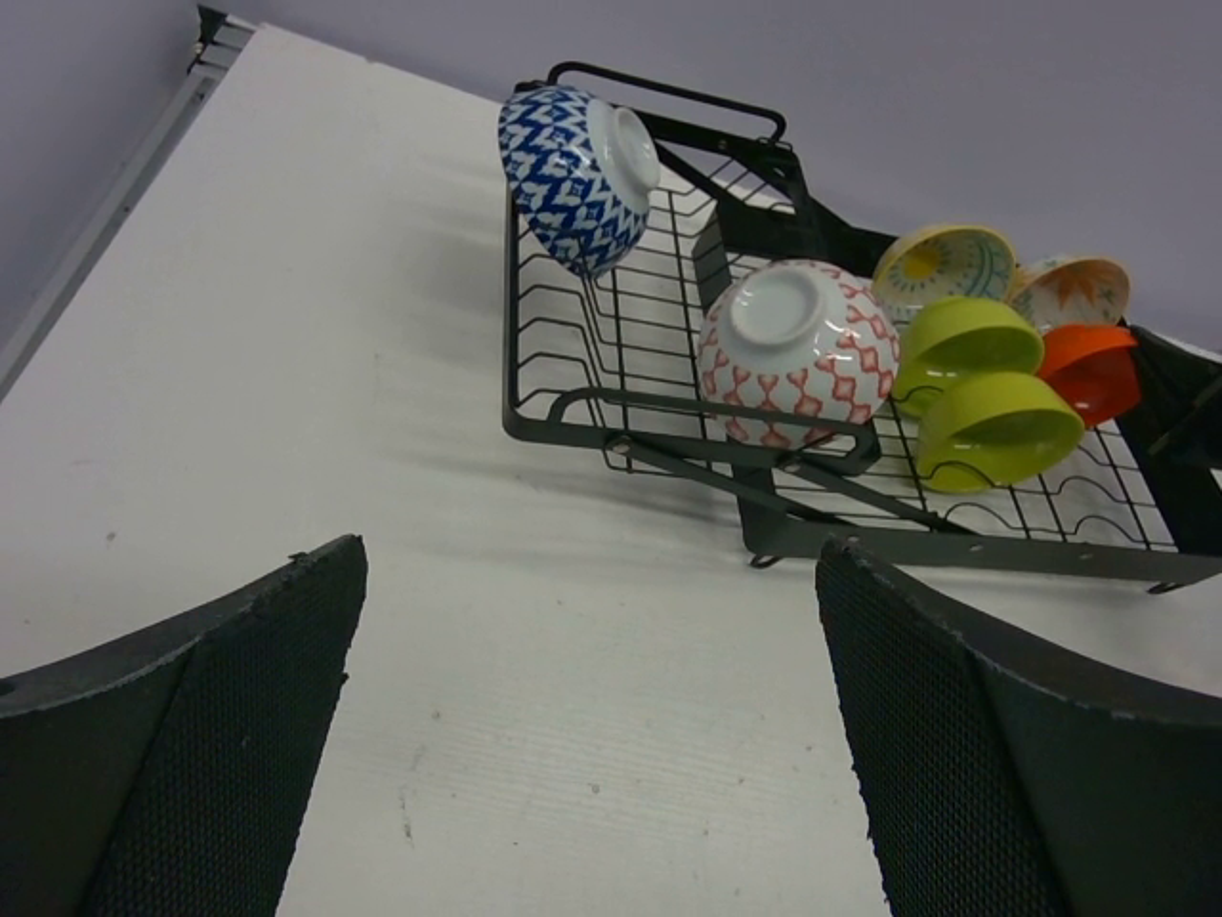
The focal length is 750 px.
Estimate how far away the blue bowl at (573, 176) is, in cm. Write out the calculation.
Real size ≈ 10.1 cm
Edge pixels: (541, 87), (624, 255)
Size in the image = √((624 - 541)² + (255 - 87)²) = 187 px
Depth = focal length × real size / size in the image = 750 × 10.1 / 187 = 40.5 cm
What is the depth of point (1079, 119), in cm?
62.7
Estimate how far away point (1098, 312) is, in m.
0.638
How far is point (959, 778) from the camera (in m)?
0.087
